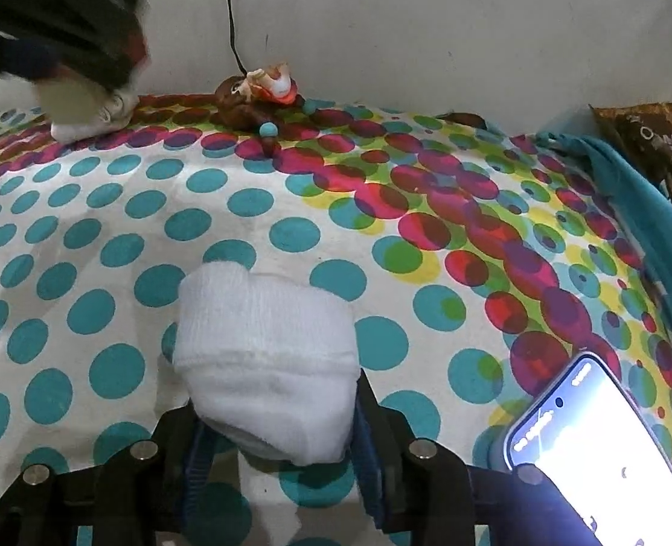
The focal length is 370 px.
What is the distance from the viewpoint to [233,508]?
3.78 inches

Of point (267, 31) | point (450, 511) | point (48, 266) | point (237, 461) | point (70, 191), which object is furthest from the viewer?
point (267, 31)

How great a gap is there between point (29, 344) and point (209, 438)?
0.353 ft

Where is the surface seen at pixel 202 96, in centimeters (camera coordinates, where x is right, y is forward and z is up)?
(-11.2, 28.4, 15.7)

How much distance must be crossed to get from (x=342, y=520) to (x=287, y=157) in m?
0.20

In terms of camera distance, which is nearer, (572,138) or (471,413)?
(471,413)

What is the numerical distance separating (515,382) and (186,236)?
163 mm

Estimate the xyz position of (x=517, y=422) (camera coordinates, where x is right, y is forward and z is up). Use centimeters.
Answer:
(6.5, 11.1, -5.1)

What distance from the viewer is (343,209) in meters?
0.19

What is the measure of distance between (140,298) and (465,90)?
28.1cm

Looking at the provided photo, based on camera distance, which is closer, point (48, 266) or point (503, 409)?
point (503, 409)

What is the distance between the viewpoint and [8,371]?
0.360 ft

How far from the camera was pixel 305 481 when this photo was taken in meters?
0.10

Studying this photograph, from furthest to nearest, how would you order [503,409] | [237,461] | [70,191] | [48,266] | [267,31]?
[267,31]
[70,191]
[48,266]
[503,409]
[237,461]

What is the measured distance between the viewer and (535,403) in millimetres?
116

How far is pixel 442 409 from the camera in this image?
0.12 meters

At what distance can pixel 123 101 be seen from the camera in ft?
0.72

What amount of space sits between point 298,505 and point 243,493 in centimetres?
1.8

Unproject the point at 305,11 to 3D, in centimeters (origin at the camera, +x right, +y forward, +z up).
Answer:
(-1.5, 23.4, 20.1)

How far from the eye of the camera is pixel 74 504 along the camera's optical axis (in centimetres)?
5.2

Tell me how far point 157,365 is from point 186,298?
5.2cm

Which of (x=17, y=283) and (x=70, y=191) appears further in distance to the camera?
(x=70, y=191)

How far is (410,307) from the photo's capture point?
6.08 inches
